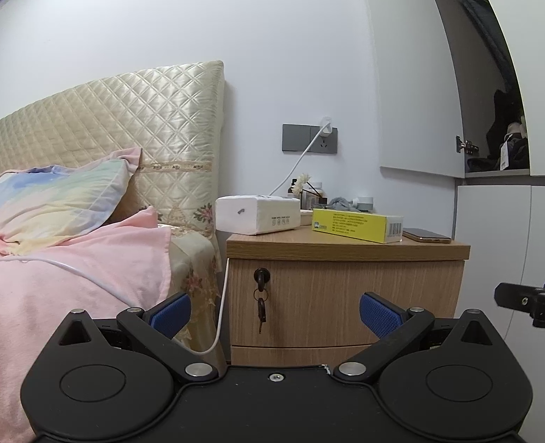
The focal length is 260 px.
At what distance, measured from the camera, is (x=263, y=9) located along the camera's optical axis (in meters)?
0.722

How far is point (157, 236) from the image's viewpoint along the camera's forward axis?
0.399m

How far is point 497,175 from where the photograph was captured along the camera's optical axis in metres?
0.571

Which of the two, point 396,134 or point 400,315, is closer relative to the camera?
point 400,315

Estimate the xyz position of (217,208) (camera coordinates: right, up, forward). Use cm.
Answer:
(-9.2, 2.2, 42.9)

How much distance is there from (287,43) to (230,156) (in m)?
0.444

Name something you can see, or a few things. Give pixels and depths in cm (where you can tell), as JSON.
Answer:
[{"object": "wooden nightstand", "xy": [345, 297], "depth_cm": 36.4}, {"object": "white tissue pack", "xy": [257, 213], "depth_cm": 38.3}, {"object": "white charging cable", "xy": [221, 311]}, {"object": "yellow box", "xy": [357, 223], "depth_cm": 39.1}, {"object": "phone", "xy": [426, 236], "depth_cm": 39.0}]

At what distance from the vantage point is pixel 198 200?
0.666 metres

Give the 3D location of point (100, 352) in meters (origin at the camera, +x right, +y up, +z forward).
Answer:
(-0.050, -0.037, 0.056)

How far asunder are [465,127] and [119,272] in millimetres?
1089

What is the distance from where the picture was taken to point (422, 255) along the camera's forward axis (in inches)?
13.85

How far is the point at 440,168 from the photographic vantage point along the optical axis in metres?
0.755

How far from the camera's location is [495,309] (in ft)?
1.735

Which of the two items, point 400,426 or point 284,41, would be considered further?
point 284,41

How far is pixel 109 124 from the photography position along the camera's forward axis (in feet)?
2.070

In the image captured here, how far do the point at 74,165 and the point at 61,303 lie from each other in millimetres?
676

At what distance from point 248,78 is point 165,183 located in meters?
0.425

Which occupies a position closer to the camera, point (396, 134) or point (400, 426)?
point (400, 426)
